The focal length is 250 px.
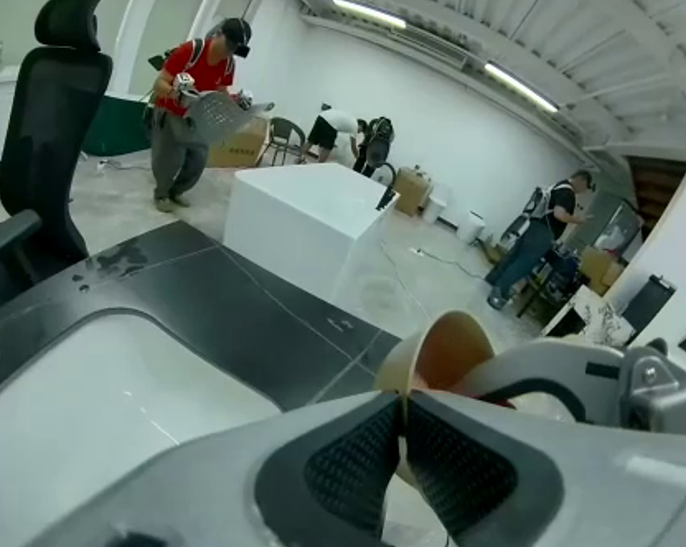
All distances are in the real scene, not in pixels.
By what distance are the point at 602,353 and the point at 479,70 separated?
5094 millimetres

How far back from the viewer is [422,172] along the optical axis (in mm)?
4197

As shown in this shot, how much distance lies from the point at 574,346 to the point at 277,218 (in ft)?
4.13

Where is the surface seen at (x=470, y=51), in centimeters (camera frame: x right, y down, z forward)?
(178.8, -349.7, 271.0)

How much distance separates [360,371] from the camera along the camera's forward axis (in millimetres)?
322

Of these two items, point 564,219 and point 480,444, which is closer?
point 480,444

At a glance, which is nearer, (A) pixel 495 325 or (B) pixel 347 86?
(A) pixel 495 325

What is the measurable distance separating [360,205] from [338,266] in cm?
55.0

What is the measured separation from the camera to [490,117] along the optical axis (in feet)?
11.16

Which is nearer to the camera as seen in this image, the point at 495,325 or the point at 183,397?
the point at 183,397

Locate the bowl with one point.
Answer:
[442,345]

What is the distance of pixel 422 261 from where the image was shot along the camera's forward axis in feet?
8.79

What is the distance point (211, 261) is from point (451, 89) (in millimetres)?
4847

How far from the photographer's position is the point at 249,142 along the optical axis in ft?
9.01

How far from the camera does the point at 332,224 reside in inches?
45.60

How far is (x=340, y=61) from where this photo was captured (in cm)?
380.6

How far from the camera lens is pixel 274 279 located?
41.7 cm

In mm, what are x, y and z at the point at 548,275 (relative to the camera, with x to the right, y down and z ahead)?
(2259, 40, 2170)
